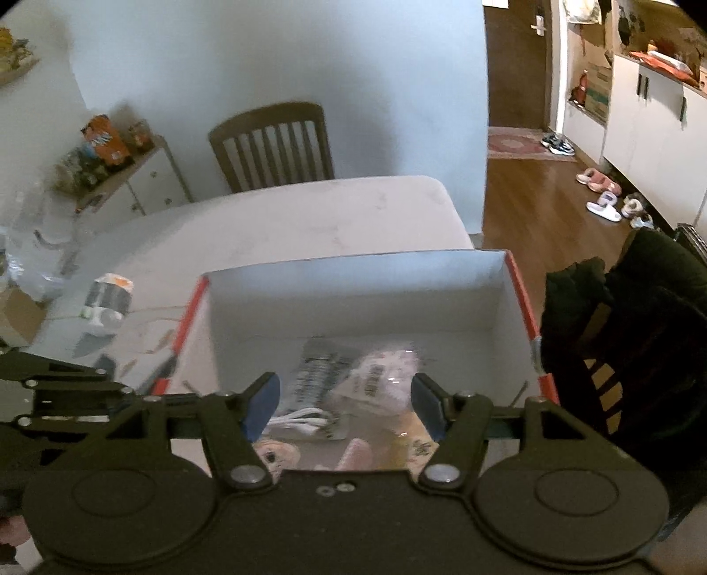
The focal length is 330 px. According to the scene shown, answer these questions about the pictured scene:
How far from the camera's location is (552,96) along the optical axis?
1.982m

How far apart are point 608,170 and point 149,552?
2696mm

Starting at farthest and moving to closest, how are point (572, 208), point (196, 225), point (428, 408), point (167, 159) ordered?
1. point (572, 208)
2. point (167, 159)
3. point (196, 225)
4. point (428, 408)

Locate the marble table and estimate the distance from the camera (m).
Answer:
(309, 212), 0.528 m

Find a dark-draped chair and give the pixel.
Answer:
(640, 331)

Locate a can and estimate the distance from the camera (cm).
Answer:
(108, 296), 42.8 cm

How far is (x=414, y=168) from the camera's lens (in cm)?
120.8

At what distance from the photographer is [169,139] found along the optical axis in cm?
112.5

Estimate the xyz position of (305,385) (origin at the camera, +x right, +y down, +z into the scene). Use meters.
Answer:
(-0.038, 0.079, 0.302)

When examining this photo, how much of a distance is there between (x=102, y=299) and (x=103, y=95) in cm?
120.1

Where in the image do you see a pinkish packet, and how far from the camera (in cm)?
[389, 376], 24.9 cm

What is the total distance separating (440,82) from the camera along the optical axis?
3.060 feet

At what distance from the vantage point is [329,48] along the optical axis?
86.9 centimetres

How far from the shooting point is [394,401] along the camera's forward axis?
0.239 metres

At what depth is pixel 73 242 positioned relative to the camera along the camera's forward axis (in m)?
0.627

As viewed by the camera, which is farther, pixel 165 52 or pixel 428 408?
pixel 165 52

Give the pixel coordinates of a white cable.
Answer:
[300, 418]

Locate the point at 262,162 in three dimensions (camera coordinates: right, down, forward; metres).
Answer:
(-0.331, -0.554, 1.201)

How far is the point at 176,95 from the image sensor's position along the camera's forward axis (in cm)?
97.7

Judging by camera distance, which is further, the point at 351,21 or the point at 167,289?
the point at 351,21

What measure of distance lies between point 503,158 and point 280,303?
2383 millimetres

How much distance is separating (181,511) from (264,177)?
1354mm
